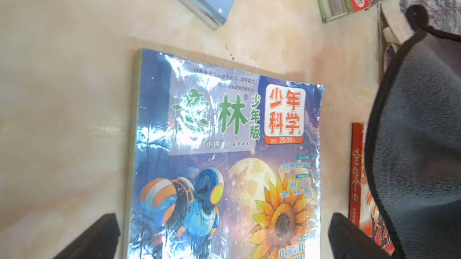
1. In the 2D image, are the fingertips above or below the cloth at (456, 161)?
below
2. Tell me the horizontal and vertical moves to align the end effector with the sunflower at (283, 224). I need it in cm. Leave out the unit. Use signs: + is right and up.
6, -10
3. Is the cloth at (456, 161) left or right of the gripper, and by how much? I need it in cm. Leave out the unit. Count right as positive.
17
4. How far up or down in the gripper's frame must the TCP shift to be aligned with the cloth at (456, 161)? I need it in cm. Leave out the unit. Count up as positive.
-2
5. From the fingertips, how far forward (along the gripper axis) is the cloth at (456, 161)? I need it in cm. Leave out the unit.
6
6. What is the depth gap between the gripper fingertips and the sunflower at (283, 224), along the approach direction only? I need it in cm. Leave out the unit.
7
